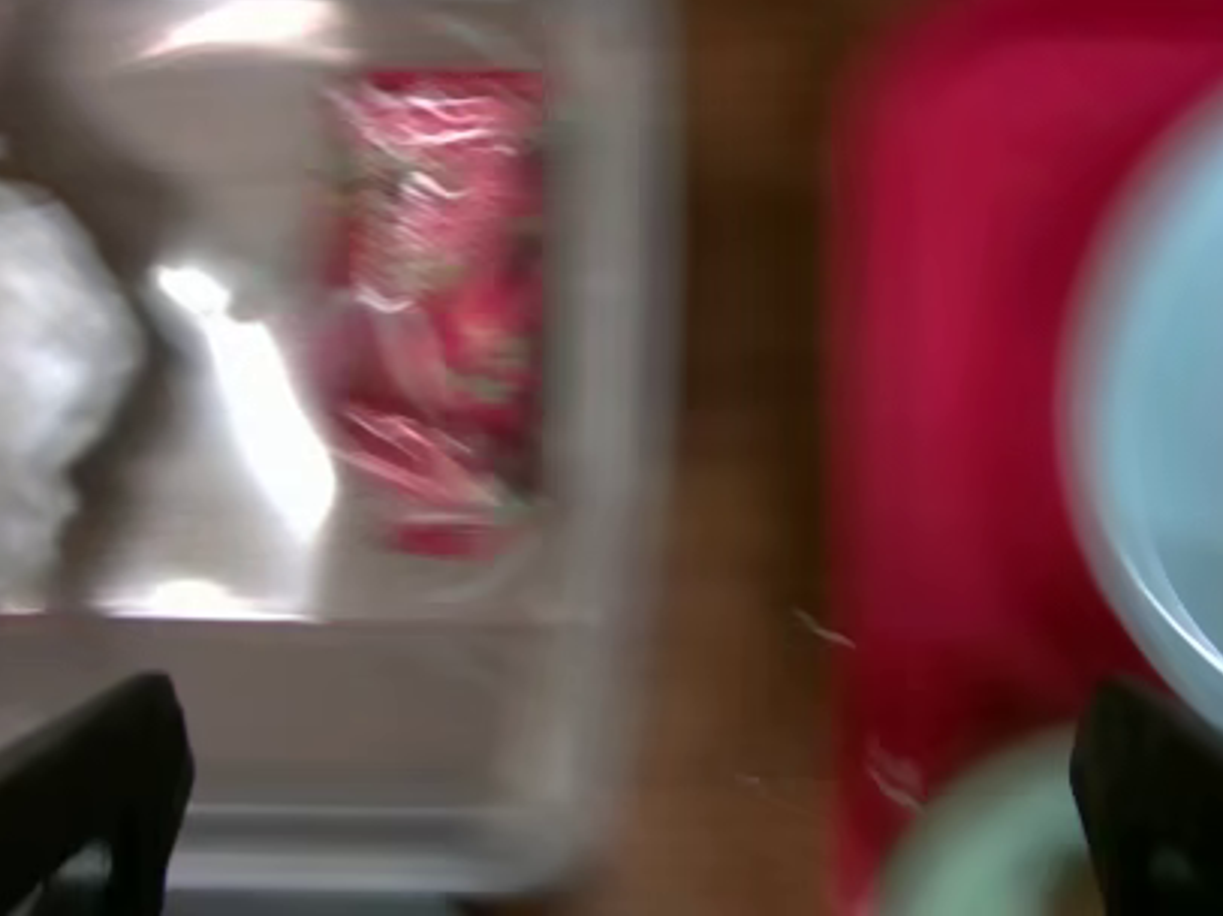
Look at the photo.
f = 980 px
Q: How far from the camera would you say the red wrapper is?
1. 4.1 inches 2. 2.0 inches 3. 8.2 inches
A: 3
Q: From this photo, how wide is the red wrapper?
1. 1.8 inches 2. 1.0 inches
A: 1
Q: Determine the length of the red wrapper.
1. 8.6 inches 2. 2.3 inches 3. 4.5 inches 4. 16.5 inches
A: 3
